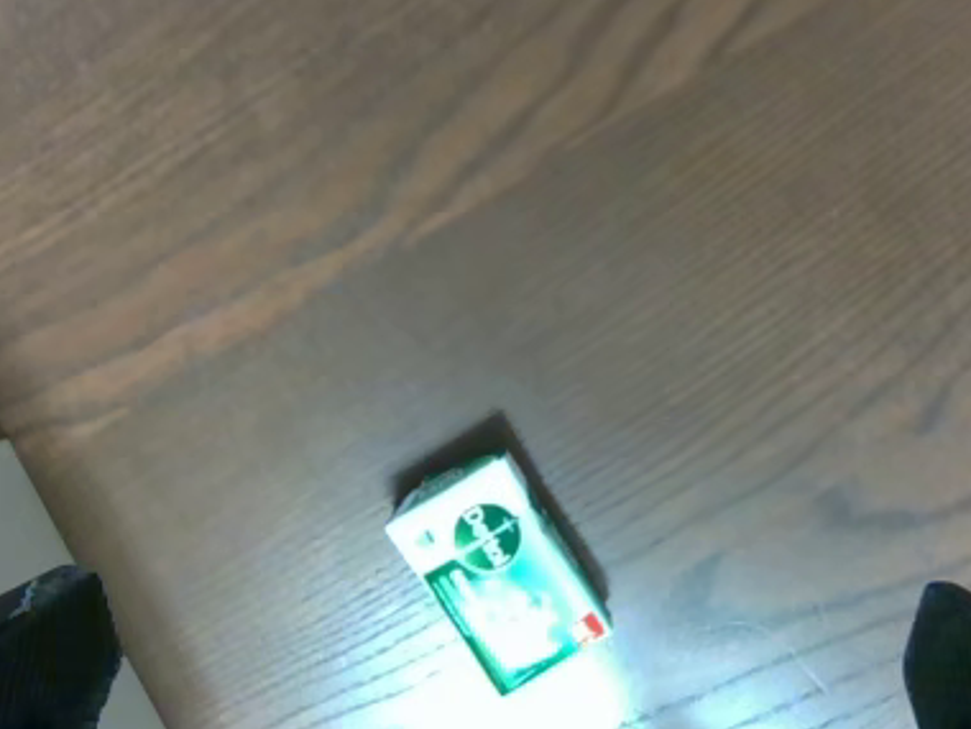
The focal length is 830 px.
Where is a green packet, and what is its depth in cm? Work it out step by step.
Pixel: (481, 546)
Endpoints: (438, 477), (555, 663)
Span in pixels = √((555 - 438)² + (663 - 477)²) = 220 px
Actual span ≈ 8.8 cm
Depth = focal length · actual span / span in pixels = 830 · 8.8 / 220 = 33.2 cm
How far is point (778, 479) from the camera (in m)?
0.353
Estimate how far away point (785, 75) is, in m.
0.340
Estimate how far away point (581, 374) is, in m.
0.351
